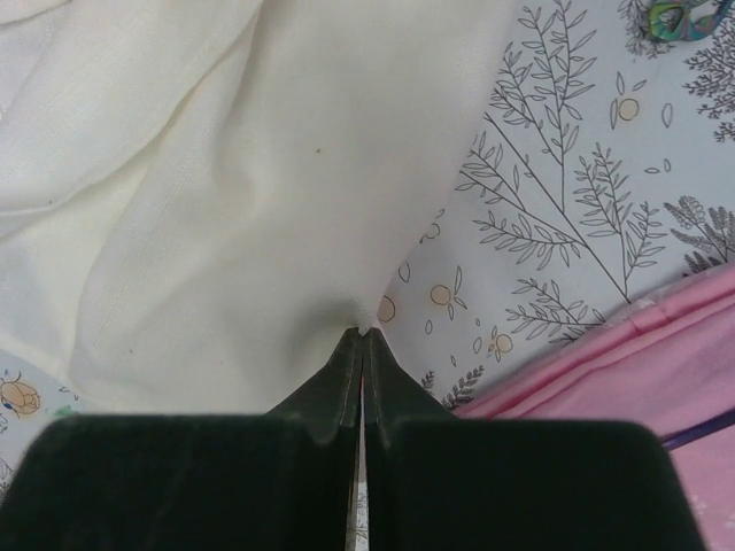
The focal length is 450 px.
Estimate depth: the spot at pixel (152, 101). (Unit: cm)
Approx. 16.5 centimeters.

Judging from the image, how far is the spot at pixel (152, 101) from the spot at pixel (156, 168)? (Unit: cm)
Approx. 2.5 centimeters.

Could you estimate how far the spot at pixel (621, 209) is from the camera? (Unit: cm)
Approx. 17.1 centimeters.

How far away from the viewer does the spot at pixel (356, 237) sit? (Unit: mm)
Approx. 172 millimeters.

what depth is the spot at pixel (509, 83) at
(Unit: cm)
Approx. 16.3 centimeters.

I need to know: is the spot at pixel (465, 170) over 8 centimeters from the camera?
Yes.

